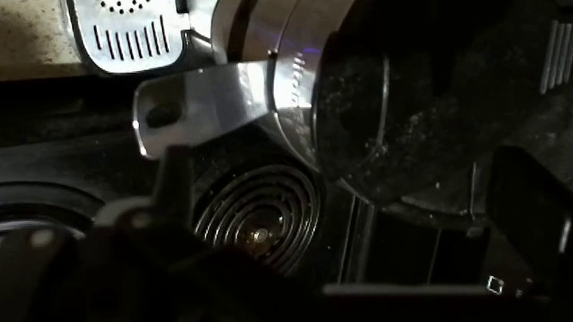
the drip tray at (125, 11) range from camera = 44.3 centimeters.
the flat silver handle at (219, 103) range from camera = 18.8 centimeters.
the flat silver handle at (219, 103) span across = 2.5 centimeters.
